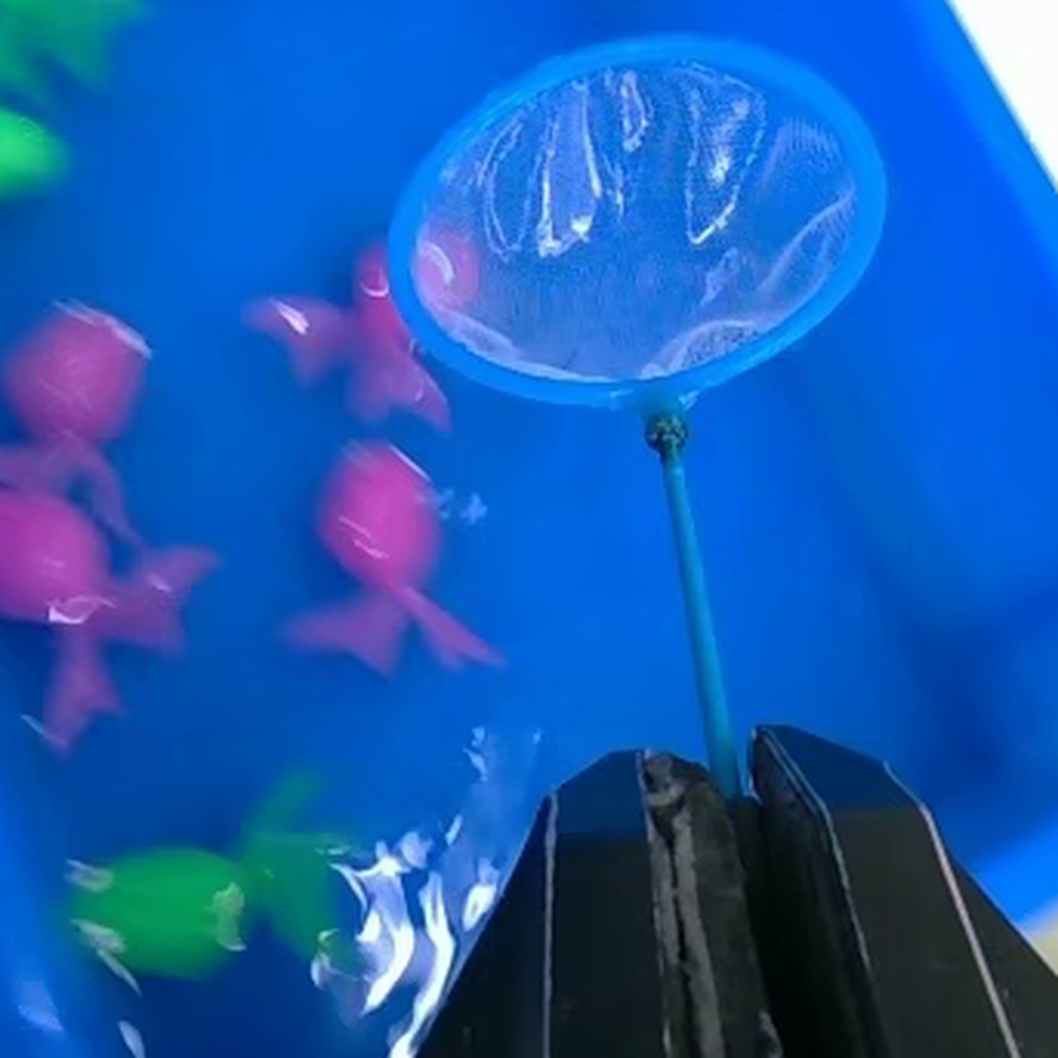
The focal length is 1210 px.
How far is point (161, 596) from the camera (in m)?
0.19
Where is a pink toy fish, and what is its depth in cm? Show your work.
Pixel: (377, 529)
Endpoints: (388, 670), (434, 494)
Span in pixels = √((434 − 388)² + (670 − 494)²) = 182 px
Actual span ≈ 3.2 cm
Depth = focal length × actual span / span in pixels = 1210 × 3.2 / 182 = 21.3 cm
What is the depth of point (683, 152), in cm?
18.1
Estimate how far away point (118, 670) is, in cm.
18.6
